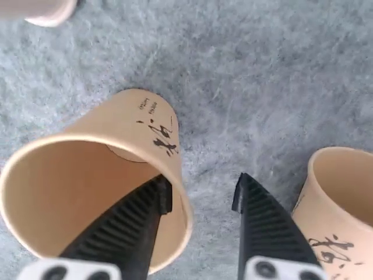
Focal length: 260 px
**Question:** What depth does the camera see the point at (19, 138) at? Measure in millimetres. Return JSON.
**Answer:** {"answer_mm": 186}

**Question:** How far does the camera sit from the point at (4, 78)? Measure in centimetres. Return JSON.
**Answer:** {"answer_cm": 16.7}

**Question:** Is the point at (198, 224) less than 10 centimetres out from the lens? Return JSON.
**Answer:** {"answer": false}

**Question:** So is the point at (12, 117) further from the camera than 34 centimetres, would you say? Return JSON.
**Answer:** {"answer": false}

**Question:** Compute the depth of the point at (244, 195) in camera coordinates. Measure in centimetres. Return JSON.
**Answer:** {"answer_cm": 11.6}

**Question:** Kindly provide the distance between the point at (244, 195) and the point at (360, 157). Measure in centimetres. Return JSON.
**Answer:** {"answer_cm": 10.9}

